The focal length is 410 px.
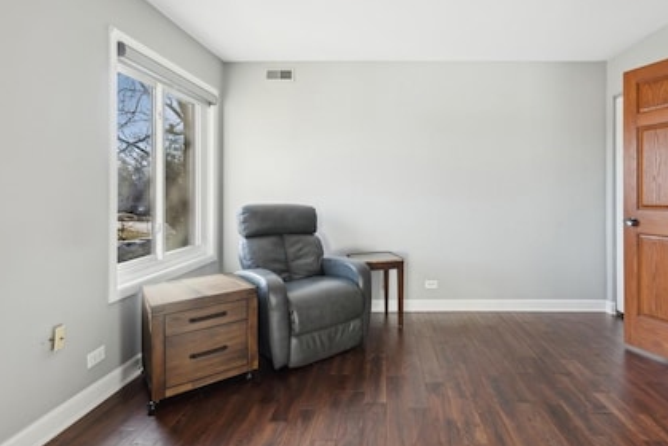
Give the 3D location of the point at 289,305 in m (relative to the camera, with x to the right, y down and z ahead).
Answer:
(-0.28, 0.53, 2.80)

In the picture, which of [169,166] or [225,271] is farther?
[225,271]

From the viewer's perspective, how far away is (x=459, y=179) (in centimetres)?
394

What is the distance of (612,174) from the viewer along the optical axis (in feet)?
12.1

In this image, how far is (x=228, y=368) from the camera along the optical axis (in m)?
2.60

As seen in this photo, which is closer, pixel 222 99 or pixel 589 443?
pixel 589 443

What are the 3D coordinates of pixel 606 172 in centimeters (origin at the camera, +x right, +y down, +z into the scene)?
(270, -50, 378)

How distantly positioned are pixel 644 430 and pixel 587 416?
0.25 metres

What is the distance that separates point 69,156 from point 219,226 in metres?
1.98

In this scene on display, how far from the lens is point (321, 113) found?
398 cm

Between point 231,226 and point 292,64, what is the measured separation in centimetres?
174

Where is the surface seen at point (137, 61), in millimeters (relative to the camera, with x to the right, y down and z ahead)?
(-1250, -1053, 2611)

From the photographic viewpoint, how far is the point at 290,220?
3.55 m

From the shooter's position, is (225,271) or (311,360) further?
(225,271)

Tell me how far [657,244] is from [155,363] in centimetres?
333

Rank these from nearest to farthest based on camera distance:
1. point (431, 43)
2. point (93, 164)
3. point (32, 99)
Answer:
point (32, 99) → point (93, 164) → point (431, 43)

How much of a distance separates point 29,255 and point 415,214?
9.87ft

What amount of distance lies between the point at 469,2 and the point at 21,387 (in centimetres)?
322

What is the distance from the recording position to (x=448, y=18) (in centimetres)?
281

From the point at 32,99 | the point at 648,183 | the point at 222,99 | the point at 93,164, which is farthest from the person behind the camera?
the point at 222,99

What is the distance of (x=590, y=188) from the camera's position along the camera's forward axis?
3.83 meters

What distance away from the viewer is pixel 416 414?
2241mm

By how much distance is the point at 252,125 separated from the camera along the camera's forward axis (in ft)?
13.3
